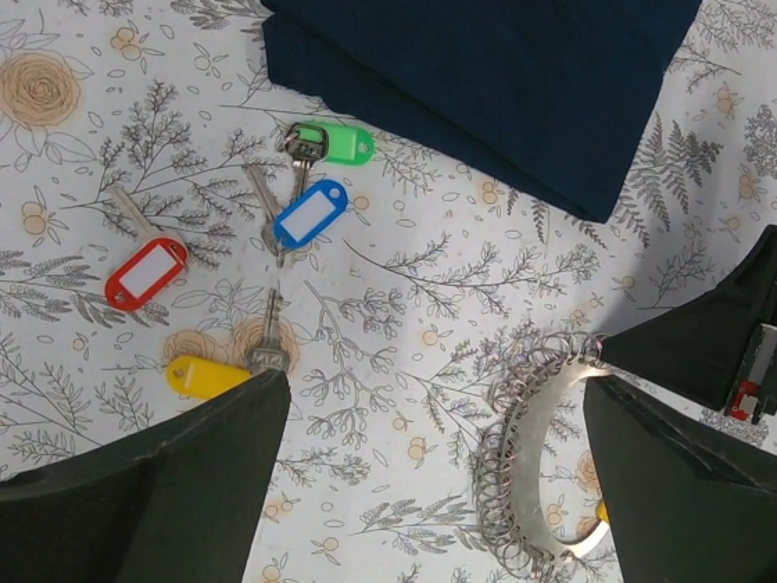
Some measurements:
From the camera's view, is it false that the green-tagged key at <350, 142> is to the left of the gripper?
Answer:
no
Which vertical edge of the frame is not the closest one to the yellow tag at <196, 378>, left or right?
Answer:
right
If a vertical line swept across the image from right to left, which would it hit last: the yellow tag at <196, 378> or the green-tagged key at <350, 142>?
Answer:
the yellow tag
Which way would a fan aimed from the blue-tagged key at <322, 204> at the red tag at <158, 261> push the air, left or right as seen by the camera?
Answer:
left
